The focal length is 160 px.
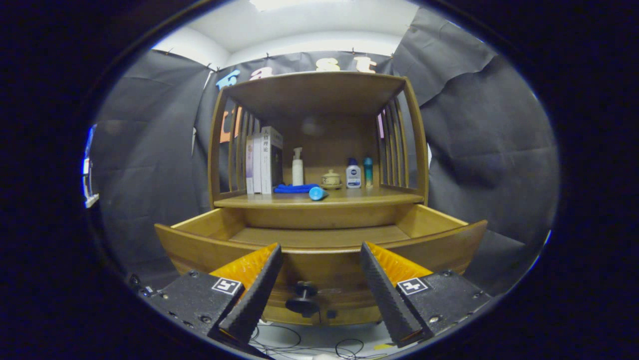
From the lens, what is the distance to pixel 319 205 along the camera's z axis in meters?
0.344

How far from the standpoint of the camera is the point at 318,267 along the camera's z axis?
15.0cm

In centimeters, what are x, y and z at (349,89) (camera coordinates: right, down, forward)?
(8.3, -34.7, 44.1)

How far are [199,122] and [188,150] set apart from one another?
283 millimetres

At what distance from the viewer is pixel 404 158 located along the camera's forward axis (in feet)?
1.489

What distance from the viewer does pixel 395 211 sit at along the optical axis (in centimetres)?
43.3

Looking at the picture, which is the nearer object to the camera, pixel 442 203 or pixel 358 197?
pixel 358 197

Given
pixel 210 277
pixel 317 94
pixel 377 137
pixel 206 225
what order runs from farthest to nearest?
1. pixel 377 137
2. pixel 317 94
3. pixel 206 225
4. pixel 210 277

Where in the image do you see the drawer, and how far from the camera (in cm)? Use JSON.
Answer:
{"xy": [319, 237], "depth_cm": 39.7}

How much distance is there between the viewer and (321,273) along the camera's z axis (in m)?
0.150

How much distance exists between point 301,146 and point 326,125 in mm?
152

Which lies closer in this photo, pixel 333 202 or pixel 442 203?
pixel 333 202

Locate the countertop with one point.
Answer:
[349,197]

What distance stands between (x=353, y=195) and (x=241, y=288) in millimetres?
411

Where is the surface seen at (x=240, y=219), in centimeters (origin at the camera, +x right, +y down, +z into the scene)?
(-24.9, 13.0, 42.5)

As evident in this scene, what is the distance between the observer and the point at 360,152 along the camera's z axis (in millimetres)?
666

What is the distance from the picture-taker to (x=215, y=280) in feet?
0.202

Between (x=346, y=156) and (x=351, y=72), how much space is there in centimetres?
39.6

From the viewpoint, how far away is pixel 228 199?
38.7cm
